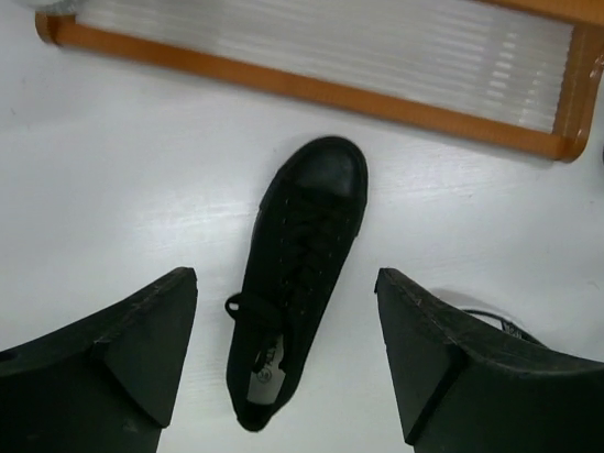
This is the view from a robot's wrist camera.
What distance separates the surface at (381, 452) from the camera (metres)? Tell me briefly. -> The camera sees the surface at (381, 452) at a depth of 0.401m.
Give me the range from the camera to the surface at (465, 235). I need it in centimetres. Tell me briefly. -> The surface at (465, 235) has a depth from the camera of 40.9cm.
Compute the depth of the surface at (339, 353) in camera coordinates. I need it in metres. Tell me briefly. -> The depth of the surface at (339, 353) is 0.403m.
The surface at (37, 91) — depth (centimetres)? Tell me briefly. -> From the viewpoint of this photo, the surface at (37, 91) is 39.8cm away.
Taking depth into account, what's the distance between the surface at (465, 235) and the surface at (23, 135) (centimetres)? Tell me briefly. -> A string stretched from the surface at (465, 235) to the surface at (23, 135) would measure 42.6cm.
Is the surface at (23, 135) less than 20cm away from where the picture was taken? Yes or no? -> no
